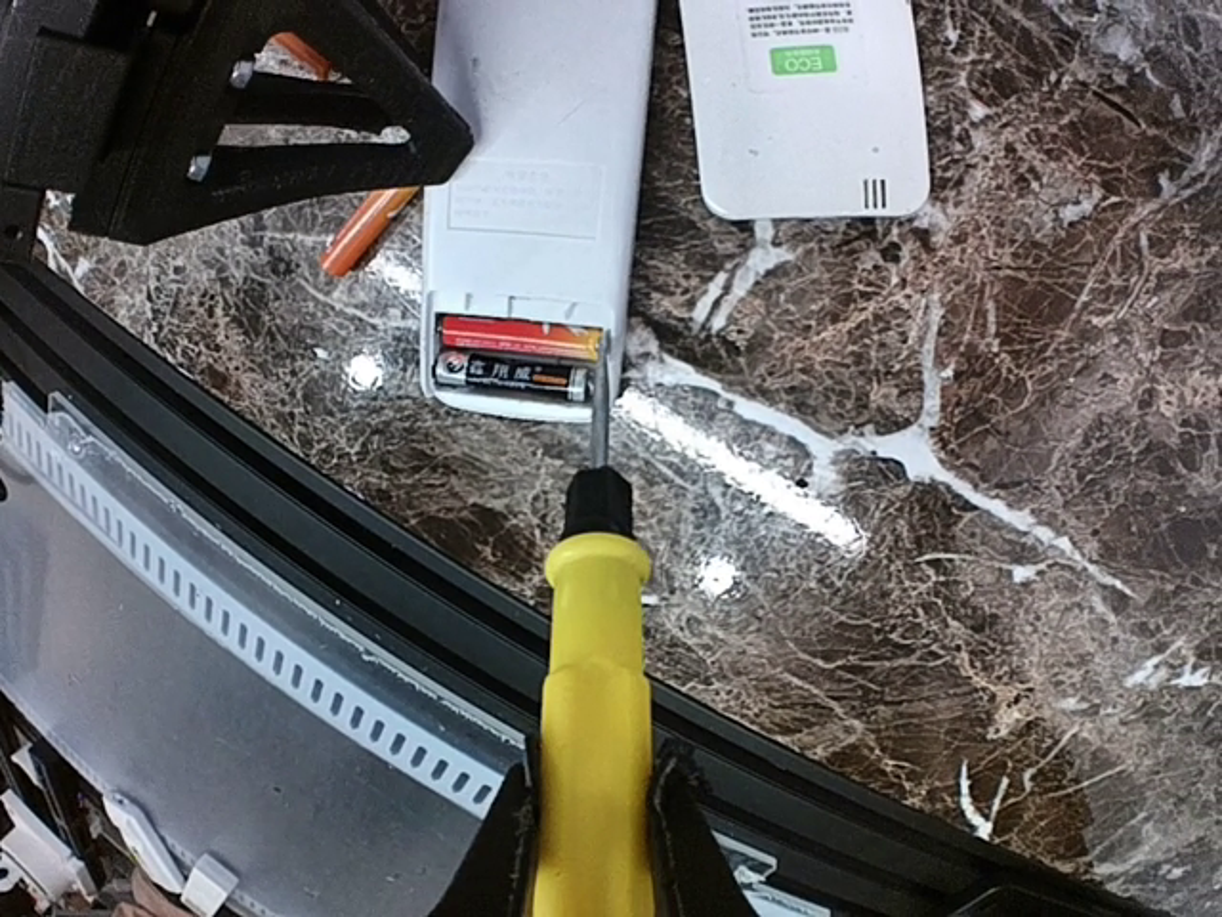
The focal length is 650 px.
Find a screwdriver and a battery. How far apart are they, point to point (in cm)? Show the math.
Screwdriver: at (596, 746), depth ≈ 8.5 cm
Battery: at (506, 335), depth ≈ 16.8 cm
Gap across the image ≈ 7.6 cm
Depth gap = 16.8 - 8.5 = 8.3 cm
Straight-line distance = √(gap across the image² + depth gap²) = √(7.6² + 8.3²) = 11.3 cm
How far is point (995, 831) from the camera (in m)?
0.208
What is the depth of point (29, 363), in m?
0.251
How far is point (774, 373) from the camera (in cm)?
16.9
